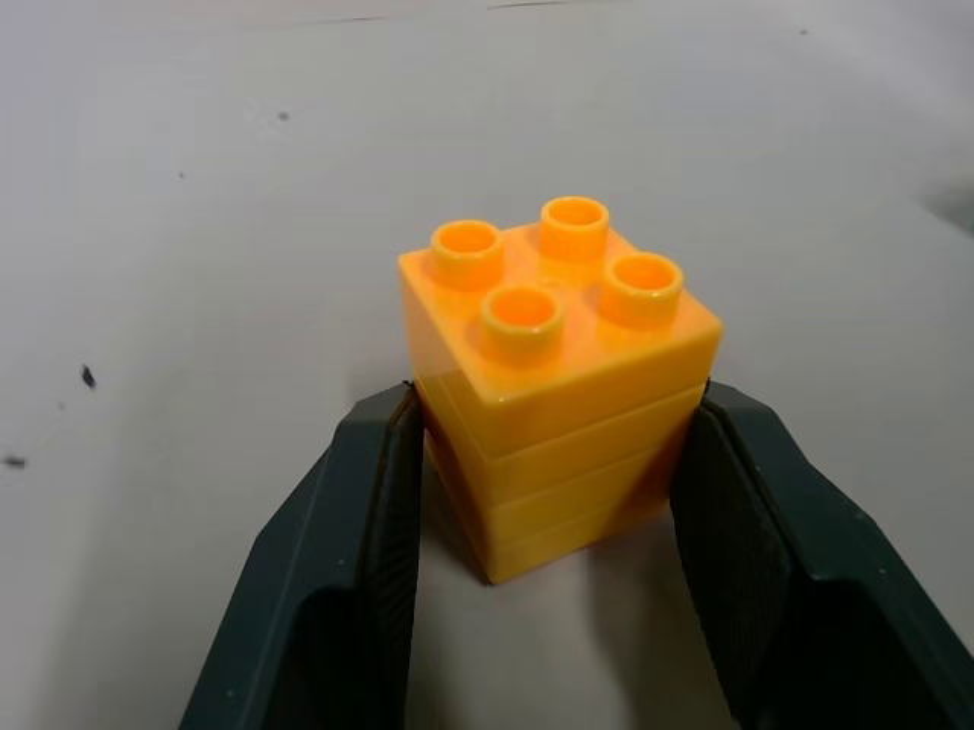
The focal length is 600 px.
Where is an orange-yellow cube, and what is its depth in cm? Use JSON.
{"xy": [554, 388], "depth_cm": 6.8}
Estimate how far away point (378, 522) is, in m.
0.065
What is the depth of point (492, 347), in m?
0.070
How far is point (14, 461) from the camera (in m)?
0.102
